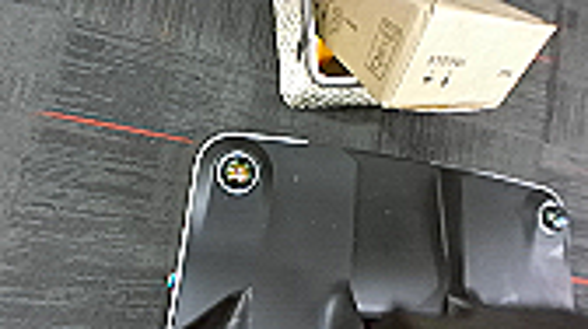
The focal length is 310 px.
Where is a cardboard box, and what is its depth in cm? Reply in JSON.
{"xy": [439, 54], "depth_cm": 43.5}
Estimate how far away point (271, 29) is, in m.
0.709
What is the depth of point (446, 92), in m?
0.495
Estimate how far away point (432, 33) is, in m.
0.407
